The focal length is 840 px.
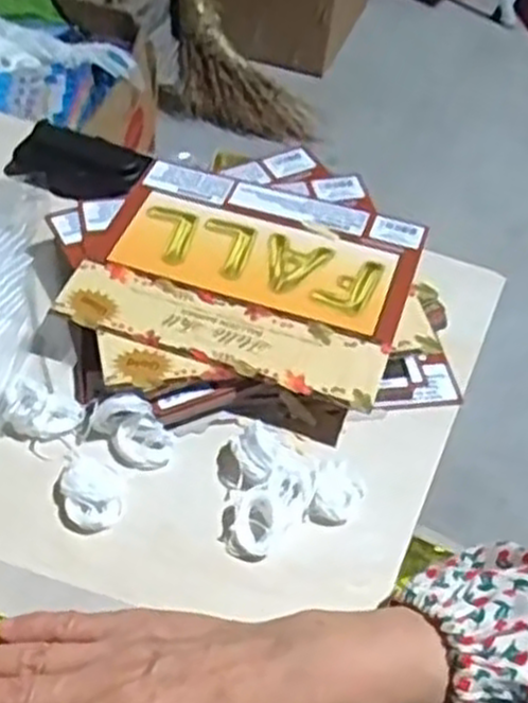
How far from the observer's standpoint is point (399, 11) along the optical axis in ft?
7.561

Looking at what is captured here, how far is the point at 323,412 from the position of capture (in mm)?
485

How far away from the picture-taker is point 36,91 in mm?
1182

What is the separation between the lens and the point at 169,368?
460mm

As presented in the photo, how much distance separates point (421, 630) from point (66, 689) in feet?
0.503

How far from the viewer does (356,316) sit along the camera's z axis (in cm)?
49.5

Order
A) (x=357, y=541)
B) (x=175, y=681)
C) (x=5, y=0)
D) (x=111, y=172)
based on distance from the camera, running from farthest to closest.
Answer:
(x=5, y=0) → (x=111, y=172) → (x=357, y=541) → (x=175, y=681)

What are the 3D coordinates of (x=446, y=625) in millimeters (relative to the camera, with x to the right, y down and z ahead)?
(78, 117, 356)

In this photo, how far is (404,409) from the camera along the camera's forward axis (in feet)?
1.612

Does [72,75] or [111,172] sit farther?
[72,75]

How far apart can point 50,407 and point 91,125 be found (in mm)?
902

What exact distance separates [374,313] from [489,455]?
1.090 metres

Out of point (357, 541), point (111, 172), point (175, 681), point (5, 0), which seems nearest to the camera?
point (175, 681)

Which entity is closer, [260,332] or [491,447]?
[260,332]

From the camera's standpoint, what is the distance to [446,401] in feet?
1.643

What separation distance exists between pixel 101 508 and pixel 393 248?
249 mm

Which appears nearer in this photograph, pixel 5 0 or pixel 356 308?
pixel 356 308

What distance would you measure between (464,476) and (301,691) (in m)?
1.201

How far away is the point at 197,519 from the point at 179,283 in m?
0.147

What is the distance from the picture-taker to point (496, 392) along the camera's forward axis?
1.538 m

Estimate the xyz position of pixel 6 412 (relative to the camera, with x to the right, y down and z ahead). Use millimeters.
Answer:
(-142, 34, 453)

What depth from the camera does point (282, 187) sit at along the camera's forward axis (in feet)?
1.870

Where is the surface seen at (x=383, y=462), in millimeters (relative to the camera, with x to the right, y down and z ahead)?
(66, 62, 465)
